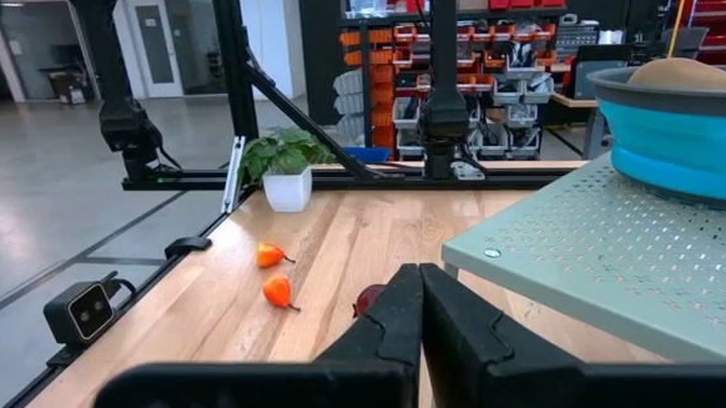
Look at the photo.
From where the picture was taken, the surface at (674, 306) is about 175 millimeters away.
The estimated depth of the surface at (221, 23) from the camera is 687 millimeters.
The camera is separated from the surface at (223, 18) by 683 millimeters.
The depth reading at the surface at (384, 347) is 61 millimeters.
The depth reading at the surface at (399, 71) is 2561 millimeters.
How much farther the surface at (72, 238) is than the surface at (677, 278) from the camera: 2391 millimeters.
